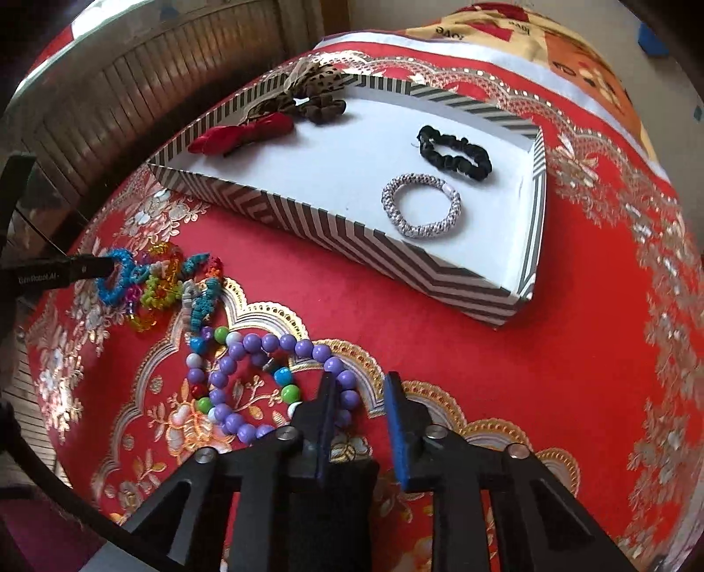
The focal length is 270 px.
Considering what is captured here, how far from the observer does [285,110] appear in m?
0.22

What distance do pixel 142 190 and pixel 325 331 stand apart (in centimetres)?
29.4

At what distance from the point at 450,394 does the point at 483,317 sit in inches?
1.69

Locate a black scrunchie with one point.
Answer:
(453,152)

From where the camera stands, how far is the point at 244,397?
0.424 feet

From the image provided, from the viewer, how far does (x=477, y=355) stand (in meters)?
0.13

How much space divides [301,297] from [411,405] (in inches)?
3.40

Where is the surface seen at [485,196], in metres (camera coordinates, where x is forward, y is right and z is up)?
(0.174, 0.099, 0.087)

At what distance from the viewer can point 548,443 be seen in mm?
107

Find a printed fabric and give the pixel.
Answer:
[505,31]

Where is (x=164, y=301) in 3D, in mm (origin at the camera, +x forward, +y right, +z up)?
(149, -126, 8)

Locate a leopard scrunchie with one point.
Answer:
[317,83]

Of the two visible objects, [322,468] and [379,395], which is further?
[379,395]

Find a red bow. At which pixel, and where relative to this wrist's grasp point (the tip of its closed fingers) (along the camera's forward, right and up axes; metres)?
[242,131], offset (0.069, -0.107, 0.207)

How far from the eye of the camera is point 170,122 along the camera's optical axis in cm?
34.1

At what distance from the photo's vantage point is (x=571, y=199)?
17.9 cm

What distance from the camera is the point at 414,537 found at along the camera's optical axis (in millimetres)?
96

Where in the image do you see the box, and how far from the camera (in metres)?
(440,263), 0.113 metres

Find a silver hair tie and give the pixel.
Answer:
(419, 204)

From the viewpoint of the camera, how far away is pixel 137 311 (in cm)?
15.2

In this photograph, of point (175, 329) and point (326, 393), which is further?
point (175, 329)

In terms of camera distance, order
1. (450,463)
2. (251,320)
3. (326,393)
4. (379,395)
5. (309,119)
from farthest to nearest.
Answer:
(309,119)
(251,320)
(379,395)
(326,393)
(450,463)

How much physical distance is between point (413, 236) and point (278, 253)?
8.4 centimetres
